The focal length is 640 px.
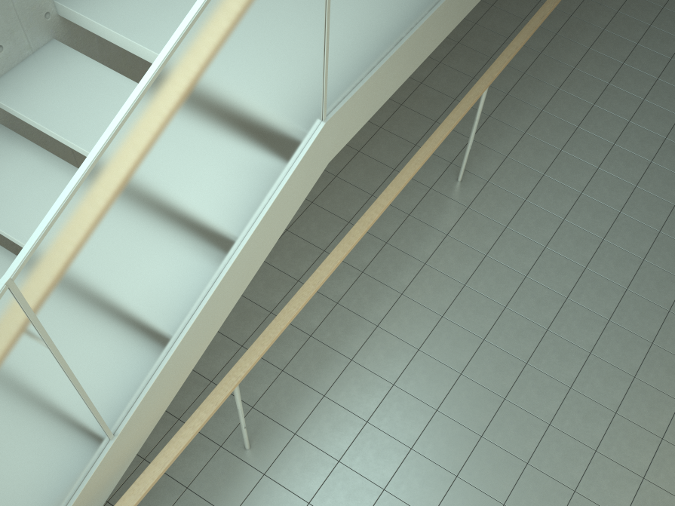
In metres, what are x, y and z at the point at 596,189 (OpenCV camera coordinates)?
(2.00, -0.46, 5.26)

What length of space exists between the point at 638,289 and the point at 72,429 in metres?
3.94

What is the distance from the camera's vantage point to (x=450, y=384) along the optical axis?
13.4ft

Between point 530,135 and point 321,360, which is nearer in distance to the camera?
point 321,360

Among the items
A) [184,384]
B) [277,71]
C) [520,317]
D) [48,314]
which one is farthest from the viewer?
[520,317]

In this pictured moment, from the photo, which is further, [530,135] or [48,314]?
[530,135]

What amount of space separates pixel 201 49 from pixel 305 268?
2598 mm

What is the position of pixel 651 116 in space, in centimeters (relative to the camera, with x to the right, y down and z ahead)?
(260, -108, 583)

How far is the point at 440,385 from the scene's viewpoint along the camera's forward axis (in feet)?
13.4

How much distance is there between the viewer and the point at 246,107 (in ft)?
8.09

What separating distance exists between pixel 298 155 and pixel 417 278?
1.90m

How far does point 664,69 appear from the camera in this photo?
20.4 ft

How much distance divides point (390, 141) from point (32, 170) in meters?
2.91

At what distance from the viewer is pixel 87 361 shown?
7.24 feet

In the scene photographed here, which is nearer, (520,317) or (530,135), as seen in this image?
(520,317)

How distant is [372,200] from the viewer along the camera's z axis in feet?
16.6

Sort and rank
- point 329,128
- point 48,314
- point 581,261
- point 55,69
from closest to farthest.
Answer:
point 48,314
point 329,128
point 55,69
point 581,261

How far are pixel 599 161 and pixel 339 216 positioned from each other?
85.5 inches

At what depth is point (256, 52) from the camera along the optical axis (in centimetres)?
239

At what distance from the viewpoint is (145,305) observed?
238 centimetres

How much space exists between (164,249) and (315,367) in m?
1.96

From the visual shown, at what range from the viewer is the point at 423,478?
3646 mm

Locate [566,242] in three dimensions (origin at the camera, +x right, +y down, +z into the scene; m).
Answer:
(1.67, -0.07, 4.90)
